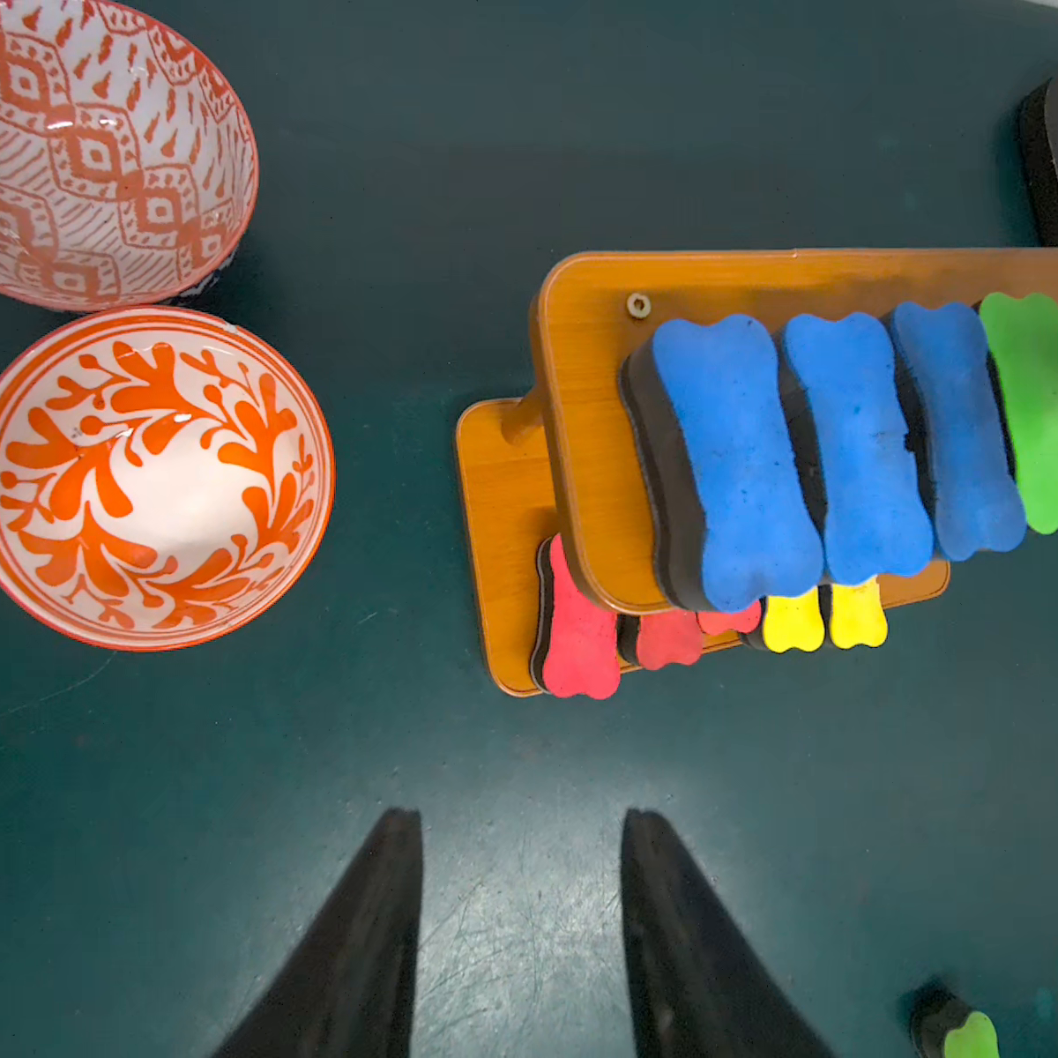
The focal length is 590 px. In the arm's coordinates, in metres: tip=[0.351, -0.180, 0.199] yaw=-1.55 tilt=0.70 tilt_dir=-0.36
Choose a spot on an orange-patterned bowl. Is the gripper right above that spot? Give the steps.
Orange-patterned bowl: at (148, 453)
Spot straight below the gripper: (404, 700)
Error right in the image: about -0.108 m
Error up in the image: about 0.098 m
Image right, in the arm's axes = (cos(yaw), sin(yaw)) = (cos(-1.55), sin(-1.55)) = (0.021, -1.000)
Image up, in the arm's axes = (-sin(yaw), cos(yaw)) = (1.000, 0.021)
Move = error right * image right + error up * image up = -0.108 * (0.021, -1.000) + 0.098 * (1.000, 0.021) = (0.096, 0.110) m
Goal = tip + move = (0.351, -0.180) + (0.096, 0.110) = (0.447, -0.070) m
Distance to move = sqrt(0.096^2 + 0.110^2) = 0.146 m
Lined up (within 0.02 m)? 0.146 >= 0.02, so no
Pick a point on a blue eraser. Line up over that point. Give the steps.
Blue eraser: at (935, 336)
Spot straight below the gripper: (404, 700)
Error right in the image: about 0.132 m
Error up in the image: about 0.109 m
Image right, in the arm's axes = (cos(yaw), sin(yaw)) = (cos(-1.55), sin(-1.55)) = (0.021, -1.000)
Image up, in the arm's axes = (-sin(yaw), cos(yaw)) = (1.000, 0.021)
Move = error right * image right + error up * image up = 0.132 * (0.021, -1.000) + 0.109 * (1.000, 0.021) = (0.112, -0.130) m
Goal = tip + move = (0.351, -0.180) + (0.112, -0.130) = (0.463, -0.310) m
Distance to move = sqrt(0.112^2 + (-0.130)^2) = 0.172 m
Already lined up (within 0.02 m)? 0.172 >= 0.02, so no
